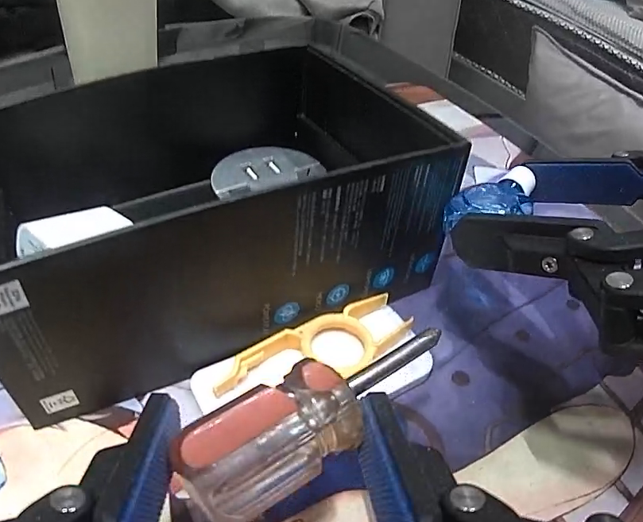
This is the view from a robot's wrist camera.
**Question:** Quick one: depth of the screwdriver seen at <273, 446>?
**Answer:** Close to 10.0 cm.

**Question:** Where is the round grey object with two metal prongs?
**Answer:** It is inside the open box.

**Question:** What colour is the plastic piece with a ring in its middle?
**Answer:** The plastic piece with the ring is yellow-orange.

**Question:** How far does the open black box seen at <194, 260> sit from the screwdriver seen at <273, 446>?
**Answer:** About 6.0 cm apart.

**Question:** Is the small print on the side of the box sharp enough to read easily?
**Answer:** No, the small print is too blurry to read easily.

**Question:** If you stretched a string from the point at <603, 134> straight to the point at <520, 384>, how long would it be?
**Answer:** Somewhere around 57.3 cm.

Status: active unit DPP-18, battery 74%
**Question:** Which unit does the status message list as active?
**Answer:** The active unit is DPP-18.

